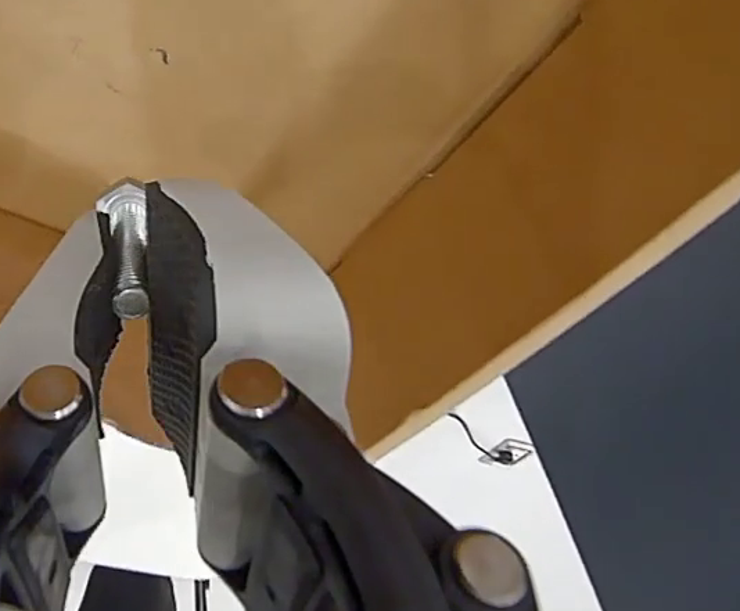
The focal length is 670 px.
Prompt: How far off is the small threaded bolt near (128, 248) from whoever took this picture, in centimetres? Digits only.
Response: 11.7

Prompt: So is the surface at (568, 362) further from the camera than 70 cm, would you say?
Response: Yes.

Prompt: What is the depth value of the surface at (703, 194), in centimetres? Digits only.
Response: 13.9

Prompt: Camera-to-surface at (293, 196) range, in centimetres? Digits only.
Response: 19.8

Prompt: does the camera sit more than 30 cm from the surface at (197, 47)
Response: No.

